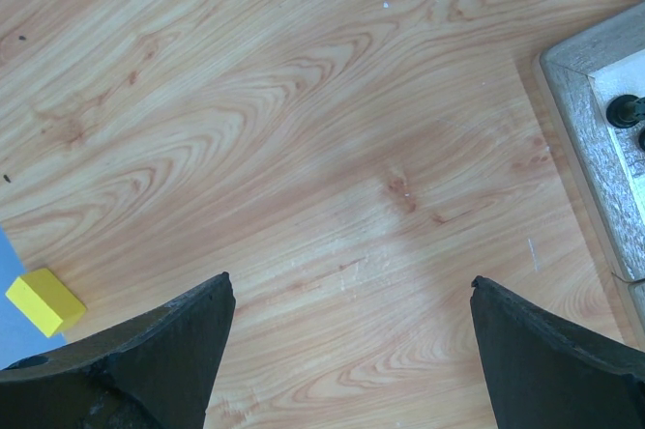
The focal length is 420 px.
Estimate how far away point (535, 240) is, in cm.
27.2
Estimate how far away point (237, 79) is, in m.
0.285
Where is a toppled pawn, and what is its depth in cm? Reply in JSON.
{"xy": [630, 108], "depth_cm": 21.0}
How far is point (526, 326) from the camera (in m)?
0.103
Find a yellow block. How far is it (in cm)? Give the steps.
Location: (44, 300)
Opposite edges: (21, 276), (71, 326)
Span in the image = √((71 - 21)² + (326 - 276)²) = 71 px
Physical span ≈ 5.4 cm
Distance = focal length × physical span / span in the image = 420 × 5.4 / 71 = 31.9 cm
